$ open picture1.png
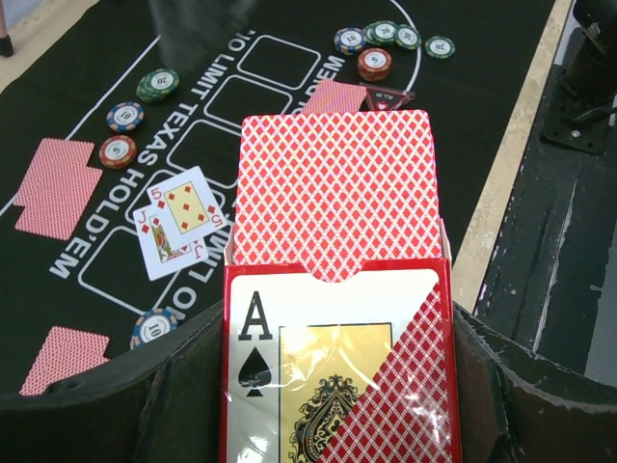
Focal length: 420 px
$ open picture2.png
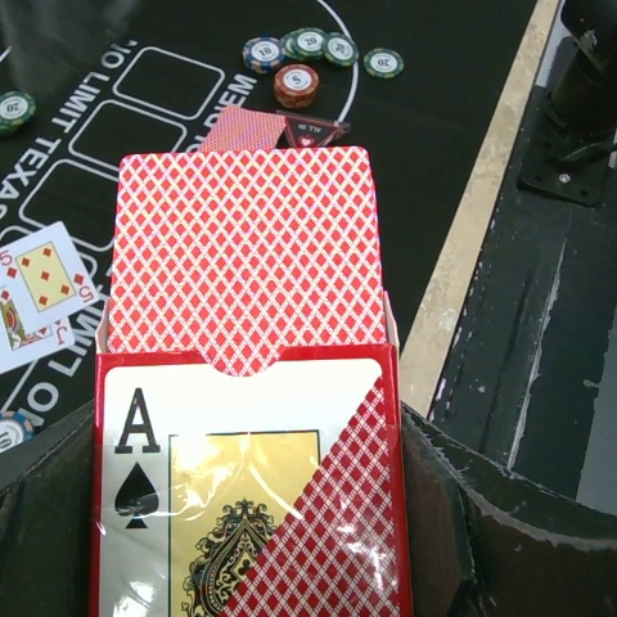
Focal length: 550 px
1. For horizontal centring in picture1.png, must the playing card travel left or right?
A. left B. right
B.
